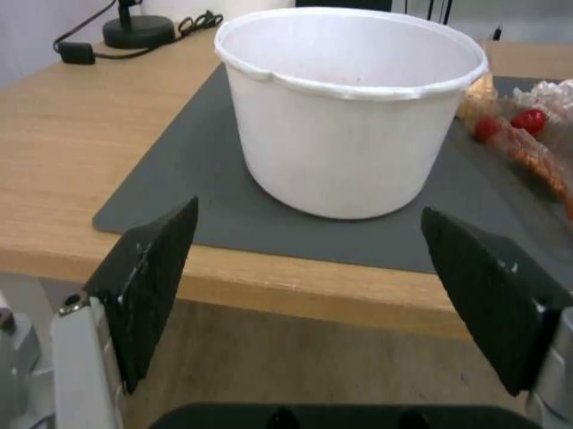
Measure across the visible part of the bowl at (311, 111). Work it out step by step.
Real span ≈ 17.0 cm
Edges: (234, 109), (453, 117)
Span in pixels = √((453 − 234)² + (117 − 109)²) = 219 px
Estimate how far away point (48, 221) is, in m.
0.239
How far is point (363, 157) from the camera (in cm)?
20.2
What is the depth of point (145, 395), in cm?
92.8
